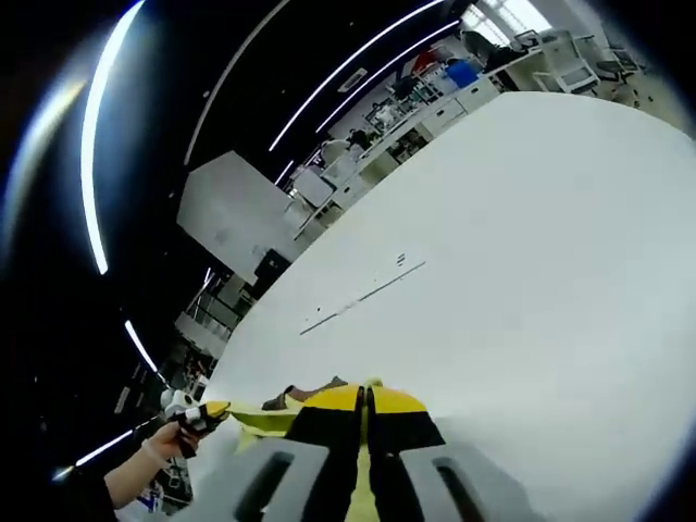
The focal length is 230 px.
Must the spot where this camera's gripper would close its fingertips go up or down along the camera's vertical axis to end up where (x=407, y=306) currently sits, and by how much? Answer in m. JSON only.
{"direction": "up", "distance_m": 0.025}

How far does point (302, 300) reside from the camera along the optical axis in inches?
22.59

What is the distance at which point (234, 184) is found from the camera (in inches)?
101.65

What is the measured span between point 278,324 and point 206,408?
342mm

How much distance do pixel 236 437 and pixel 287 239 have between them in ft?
8.712

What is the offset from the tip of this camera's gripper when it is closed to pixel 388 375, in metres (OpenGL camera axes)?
(0.014, -0.034, -0.068)

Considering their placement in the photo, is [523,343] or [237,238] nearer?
[523,343]

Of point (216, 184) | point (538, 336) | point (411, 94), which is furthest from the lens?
point (411, 94)

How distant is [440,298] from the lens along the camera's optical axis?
210 millimetres

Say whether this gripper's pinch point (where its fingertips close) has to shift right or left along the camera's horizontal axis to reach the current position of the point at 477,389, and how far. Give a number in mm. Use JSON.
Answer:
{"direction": "right", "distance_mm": 65}

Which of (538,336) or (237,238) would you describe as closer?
(538,336)

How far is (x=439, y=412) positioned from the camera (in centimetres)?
13.3

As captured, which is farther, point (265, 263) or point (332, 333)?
point (265, 263)

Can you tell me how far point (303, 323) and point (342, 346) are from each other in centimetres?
19.3

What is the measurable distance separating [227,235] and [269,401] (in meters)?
2.899

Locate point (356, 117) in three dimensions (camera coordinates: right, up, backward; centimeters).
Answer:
(-12.6, 424.1, -502.1)

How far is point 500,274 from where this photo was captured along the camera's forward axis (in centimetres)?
16.8

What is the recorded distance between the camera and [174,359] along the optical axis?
415.9cm

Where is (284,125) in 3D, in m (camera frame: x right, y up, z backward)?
(-1.598, 3.186, -3.839)

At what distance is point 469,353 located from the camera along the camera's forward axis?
0.148m

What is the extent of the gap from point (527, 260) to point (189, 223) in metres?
3.694

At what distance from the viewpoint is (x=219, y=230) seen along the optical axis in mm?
2594

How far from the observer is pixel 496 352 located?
131mm

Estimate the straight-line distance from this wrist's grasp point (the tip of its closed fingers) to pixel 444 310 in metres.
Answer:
0.098

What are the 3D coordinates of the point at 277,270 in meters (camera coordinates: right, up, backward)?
(-0.976, 0.090, -2.582)

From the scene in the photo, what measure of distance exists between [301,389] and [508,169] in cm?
42.1

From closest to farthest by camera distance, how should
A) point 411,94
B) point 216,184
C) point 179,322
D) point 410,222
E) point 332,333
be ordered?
point 332,333 → point 410,222 → point 216,184 → point 411,94 → point 179,322
